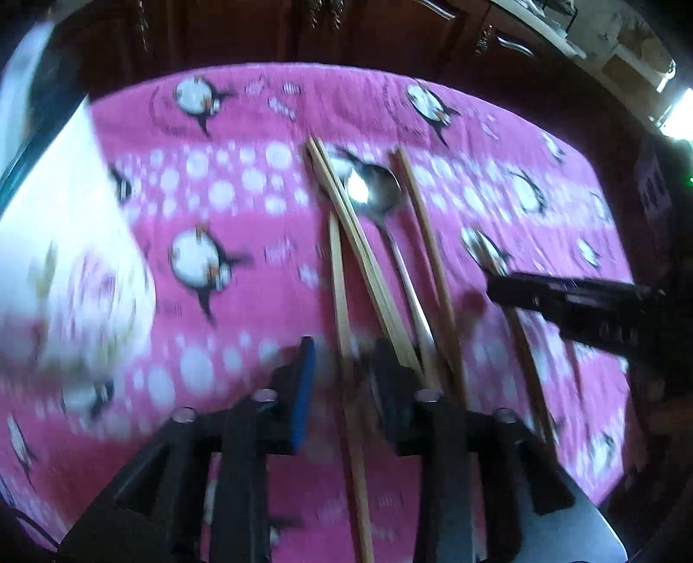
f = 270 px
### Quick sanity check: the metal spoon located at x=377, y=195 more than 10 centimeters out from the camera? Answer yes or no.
Yes

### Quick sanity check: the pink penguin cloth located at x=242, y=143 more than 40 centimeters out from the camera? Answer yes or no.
No

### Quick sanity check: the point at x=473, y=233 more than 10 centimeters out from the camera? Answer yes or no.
Yes

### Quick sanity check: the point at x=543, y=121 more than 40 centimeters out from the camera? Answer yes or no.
Yes

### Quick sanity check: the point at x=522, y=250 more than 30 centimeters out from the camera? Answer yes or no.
No

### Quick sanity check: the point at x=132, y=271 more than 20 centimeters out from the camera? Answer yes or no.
No

